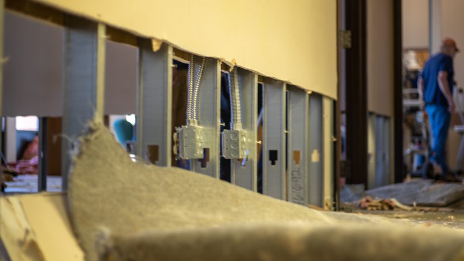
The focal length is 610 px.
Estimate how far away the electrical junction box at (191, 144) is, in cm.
227.5
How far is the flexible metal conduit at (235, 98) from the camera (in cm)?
274.2
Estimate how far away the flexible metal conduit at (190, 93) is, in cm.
240.0
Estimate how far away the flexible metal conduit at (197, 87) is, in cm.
241.8
